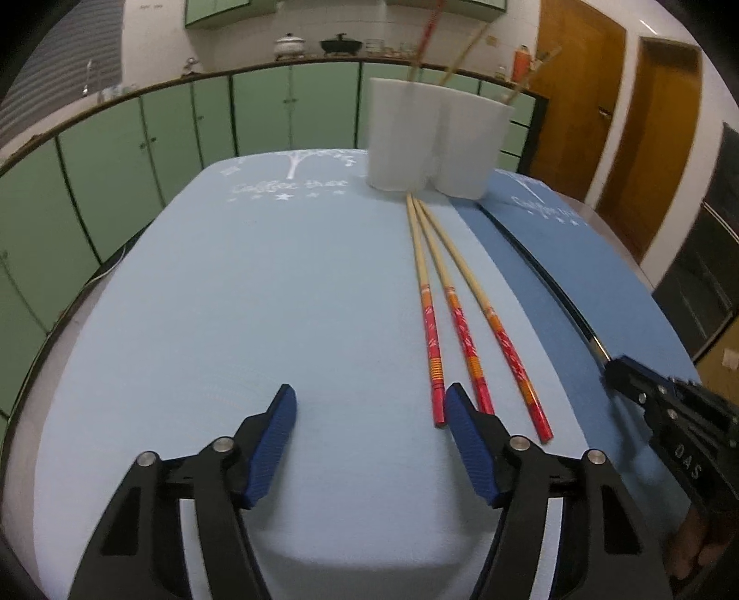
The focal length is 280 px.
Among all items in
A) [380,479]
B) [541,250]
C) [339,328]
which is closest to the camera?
[380,479]

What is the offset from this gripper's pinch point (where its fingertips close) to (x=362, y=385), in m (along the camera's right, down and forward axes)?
(-0.003, -0.001, 0.001)

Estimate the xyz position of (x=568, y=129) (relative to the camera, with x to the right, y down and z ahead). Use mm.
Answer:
(1690, -1571, 1555)

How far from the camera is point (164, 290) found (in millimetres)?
165

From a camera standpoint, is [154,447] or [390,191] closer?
[154,447]

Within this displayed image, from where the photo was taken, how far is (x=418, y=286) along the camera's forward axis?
182 millimetres

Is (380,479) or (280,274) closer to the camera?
(380,479)

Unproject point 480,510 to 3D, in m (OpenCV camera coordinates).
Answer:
(0.047, 0.083, 0.092)

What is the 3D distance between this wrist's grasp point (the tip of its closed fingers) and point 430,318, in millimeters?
54

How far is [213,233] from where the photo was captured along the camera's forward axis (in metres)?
0.213

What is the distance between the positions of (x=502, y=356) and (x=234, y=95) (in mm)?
2263

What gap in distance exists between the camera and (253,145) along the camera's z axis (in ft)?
5.595

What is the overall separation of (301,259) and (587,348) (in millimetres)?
215

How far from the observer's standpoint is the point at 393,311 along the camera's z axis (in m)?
0.166

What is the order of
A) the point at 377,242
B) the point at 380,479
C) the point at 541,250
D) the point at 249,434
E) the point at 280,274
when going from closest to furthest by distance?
1. the point at 249,434
2. the point at 380,479
3. the point at 280,274
4. the point at 377,242
5. the point at 541,250

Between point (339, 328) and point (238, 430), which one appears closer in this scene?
point (238, 430)

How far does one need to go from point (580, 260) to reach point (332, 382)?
0.280 metres

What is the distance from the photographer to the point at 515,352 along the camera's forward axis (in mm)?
145

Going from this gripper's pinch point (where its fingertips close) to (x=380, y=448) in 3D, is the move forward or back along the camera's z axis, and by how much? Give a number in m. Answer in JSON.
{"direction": "back", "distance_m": 0.019}

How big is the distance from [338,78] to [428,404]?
193.1cm

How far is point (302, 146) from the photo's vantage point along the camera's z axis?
169.7 cm

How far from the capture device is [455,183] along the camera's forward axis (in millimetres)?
281

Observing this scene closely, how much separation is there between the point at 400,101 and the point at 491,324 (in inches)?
8.32

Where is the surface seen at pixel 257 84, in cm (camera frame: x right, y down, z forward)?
(-76.2, -156.3, 133.7)

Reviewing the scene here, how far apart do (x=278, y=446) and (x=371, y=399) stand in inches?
1.97

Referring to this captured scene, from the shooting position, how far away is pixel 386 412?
0.123 m

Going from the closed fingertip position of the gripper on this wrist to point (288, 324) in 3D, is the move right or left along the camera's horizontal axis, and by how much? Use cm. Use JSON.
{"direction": "left", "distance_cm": 4.5}
